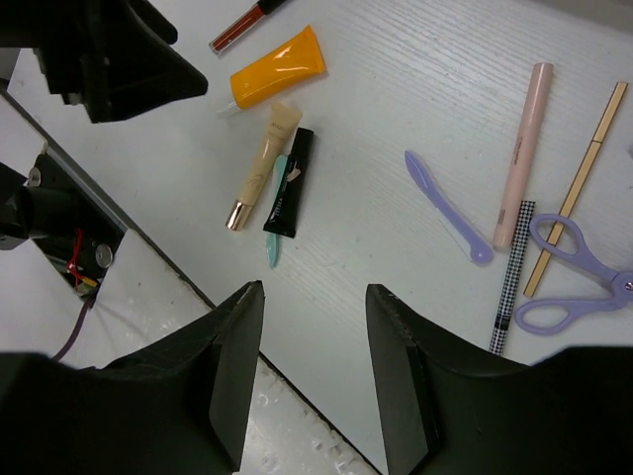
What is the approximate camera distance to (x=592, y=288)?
26.0 cm

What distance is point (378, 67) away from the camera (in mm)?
325

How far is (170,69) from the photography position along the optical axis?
0.257 metres

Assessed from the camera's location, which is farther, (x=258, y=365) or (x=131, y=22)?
(x=258, y=365)

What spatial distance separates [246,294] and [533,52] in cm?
27.5

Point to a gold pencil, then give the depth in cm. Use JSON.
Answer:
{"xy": [579, 189], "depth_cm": 26.0}

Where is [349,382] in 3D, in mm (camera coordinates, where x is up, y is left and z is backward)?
(-128, -32, -339)

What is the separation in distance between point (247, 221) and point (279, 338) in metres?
0.118

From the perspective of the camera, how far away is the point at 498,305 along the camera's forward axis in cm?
28.6

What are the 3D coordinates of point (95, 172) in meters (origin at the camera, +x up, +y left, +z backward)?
(0.080, 0.274, -0.487)

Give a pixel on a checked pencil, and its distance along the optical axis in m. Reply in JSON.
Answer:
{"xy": [506, 278], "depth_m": 0.279}

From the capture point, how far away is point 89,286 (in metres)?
0.491

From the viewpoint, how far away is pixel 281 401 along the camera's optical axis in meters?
0.369

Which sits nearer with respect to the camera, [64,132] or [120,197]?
[120,197]

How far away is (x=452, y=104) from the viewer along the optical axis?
0.981 feet

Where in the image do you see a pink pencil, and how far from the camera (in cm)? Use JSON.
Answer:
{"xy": [523, 152], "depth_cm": 27.0}

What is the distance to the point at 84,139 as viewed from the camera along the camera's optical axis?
49.6cm

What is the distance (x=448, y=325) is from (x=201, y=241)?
0.256 m

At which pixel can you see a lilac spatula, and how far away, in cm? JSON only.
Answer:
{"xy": [445, 208], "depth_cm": 30.0}

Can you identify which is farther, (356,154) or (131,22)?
(356,154)

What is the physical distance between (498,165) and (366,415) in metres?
0.230
